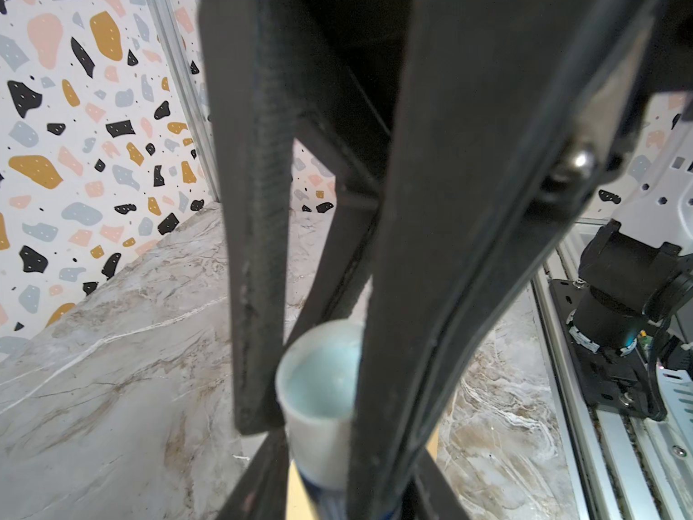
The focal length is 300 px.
**Question:** Range to the spot at pixel [135, 105], in inches? Reply in plain English.
**Answer:** The distance between the lens and the spot at pixel [135, 105] is 23.3 inches.

**Question:** Of the spot at pixel [121, 358] and the spot at pixel [689, 134], which lies nearer to the camera? Reply in plain English.
**Answer:** Of the two, the spot at pixel [121, 358] and the spot at pixel [689, 134], the one nearest the camera is the spot at pixel [689, 134].

**Question:** Depth of the spot at pixel [157, 334] from the viewer, in inches? Reply in plain English.
**Answer:** The distance between the camera and the spot at pixel [157, 334] comes out to 17.2 inches.

**Question:** Let me know the depth of the spot at pixel [82, 170]. [inches] Reply in plain English.
**Answer:** The camera is separated from the spot at pixel [82, 170] by 20.3 inches.

**Question:** What's the camera's distance to the spot at pixel [671, 287], in inches? Reply in plain English.
**Answer:** From the viewpoint of this photo, the spot at pixel [671, 287] is 11.4 inches away.

**Question:** How far is the spot at pixel [689, 134] away from the spot at pixel [635, 202], in inches? Reply in plain English.
**Answer:** A string stretched from the spot at pixel [689, 134] to the spot at pixel [635, 202] would measure 2.3 inches.

**Question:** Please report the distance between the lens and the spot at pixel [635, 202]. [inches] Reply in plain English.
**Answer:** From the viewpoint of this photo, the spot at pixel [635, 202] is 11.7 inches away.

**Question:** Measure how far the spot at pixel [82, 170] and the spot at pixel [671, 287] are from each other. [inches] Reply in plain English.
**Answer:** The actual distance between the spot at pixel [82, 170] and the spot at pixel [671, 287] is close to 31.6 inches.

